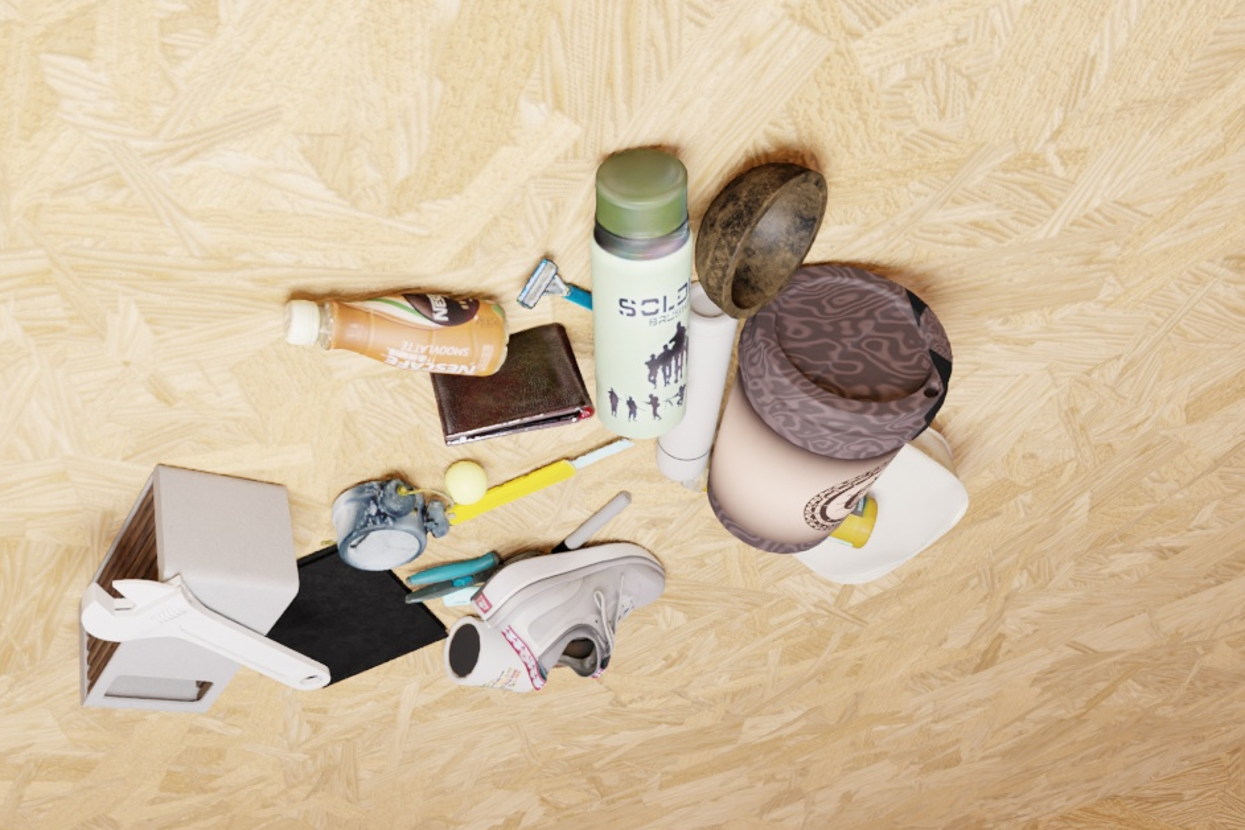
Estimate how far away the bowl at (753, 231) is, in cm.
90.8
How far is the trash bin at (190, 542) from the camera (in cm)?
109.2
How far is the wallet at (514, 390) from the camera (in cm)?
97.2
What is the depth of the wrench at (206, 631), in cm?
104.2
